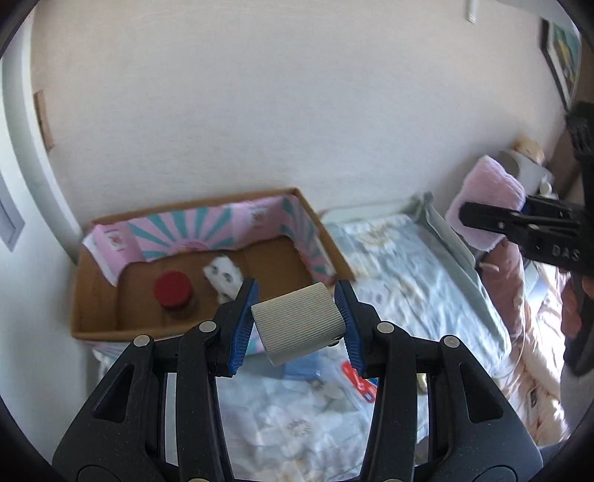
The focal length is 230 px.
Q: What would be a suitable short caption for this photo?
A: Two grippers at work over a bed
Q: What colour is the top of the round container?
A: Dark red
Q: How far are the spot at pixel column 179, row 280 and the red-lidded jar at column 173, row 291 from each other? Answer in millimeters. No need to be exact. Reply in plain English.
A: About 18 millimetres, straight-line.
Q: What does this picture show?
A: A gripper holds a ribbed block above a floral sheet beside an open cardboard box, while another gripper on the right holds a fluffy item.
